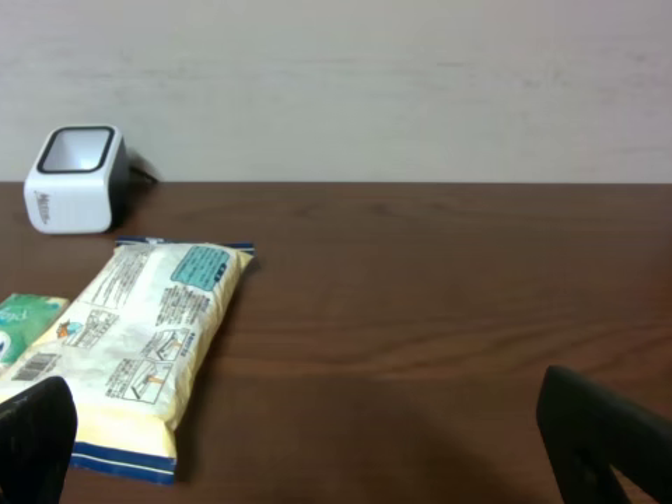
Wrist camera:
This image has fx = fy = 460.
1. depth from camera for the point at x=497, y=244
48.3 cm.
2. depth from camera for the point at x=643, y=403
30.9 cm.
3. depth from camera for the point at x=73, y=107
53.8 cm.
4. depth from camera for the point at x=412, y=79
55.1 cm.
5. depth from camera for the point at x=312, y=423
28.3 cm.
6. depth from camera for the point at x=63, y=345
27.9 cm.
